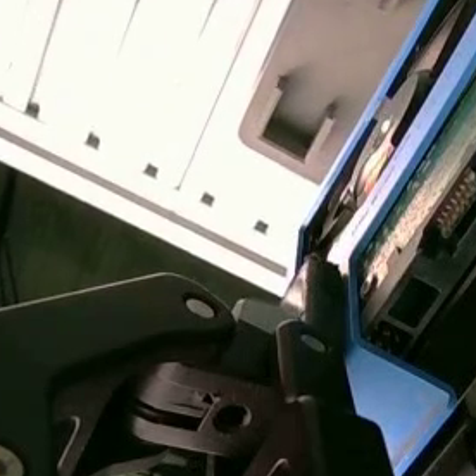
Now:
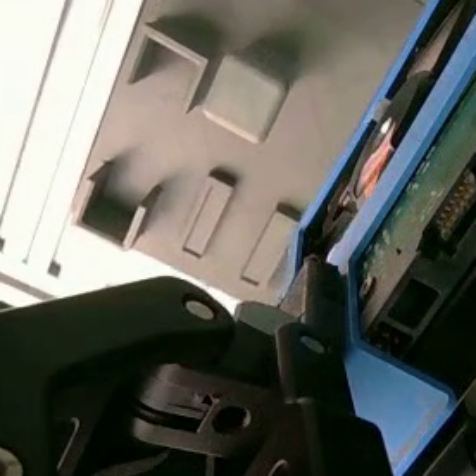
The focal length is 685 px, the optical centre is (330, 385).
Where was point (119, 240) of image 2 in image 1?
[300, 157]
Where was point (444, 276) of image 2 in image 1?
moved
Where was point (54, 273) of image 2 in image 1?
[208, 202]
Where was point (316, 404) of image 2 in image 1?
on the gripper
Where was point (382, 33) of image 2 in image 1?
out of view
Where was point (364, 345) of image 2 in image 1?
moved
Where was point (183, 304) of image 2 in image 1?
on the gripper
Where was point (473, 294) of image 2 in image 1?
moved
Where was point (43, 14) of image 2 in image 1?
out of view
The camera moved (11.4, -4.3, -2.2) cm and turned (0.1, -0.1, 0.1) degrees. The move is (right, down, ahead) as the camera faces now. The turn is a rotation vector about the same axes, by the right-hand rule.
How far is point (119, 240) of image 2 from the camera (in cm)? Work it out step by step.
Same point in image 1: (300, 157)
Lens distortion: small
With the camera's turn undone = (300, 157) rotated by (-0.1, 0.1, -0.1) degrees = (301, 158)
Disparity in x = 301 − 119 = 182 px
Pixels from centre = 301 − 330 = -29 px
Depth = (focal length × move right − pixels from centre × move ahead) / disparity = (685 × 11.4 − (-29) × (-2.2)) / 182 = (7809 − 63.8) / 182 = 7745.2 / 182 = 42.6 cm
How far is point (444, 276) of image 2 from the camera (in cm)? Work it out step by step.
Same point in image 1: it moved, so can't triangulate
Estimated depth ≈ 12.8 cm
